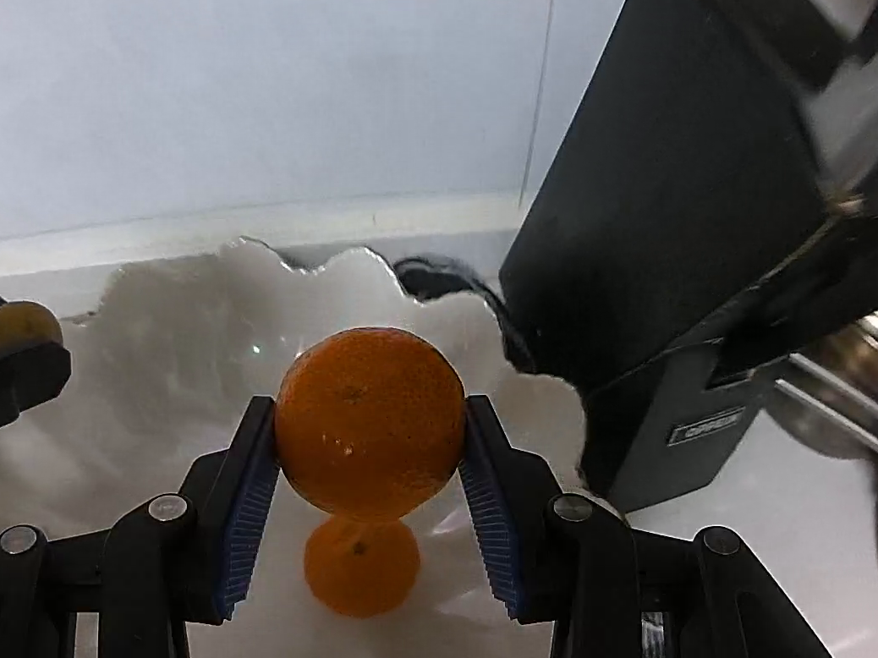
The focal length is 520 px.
Suppose the black knife block at pixel (683, 227) is dragged straight away from the small orange at pixel (359, 565). Which way does it move in the camera's view, right or left?
[1] left
[2] right
Answer: [2] right
When swapping the black knife block at pixel (683, 227) and the large orange at pixel (369, 419), which object travels toward the right of the frame: the black knife block at pixel (683, 227) or the large orange at pixel (369, 419)?
[1] the black knife block
[2] the large orange
Answer: [2] the large orange
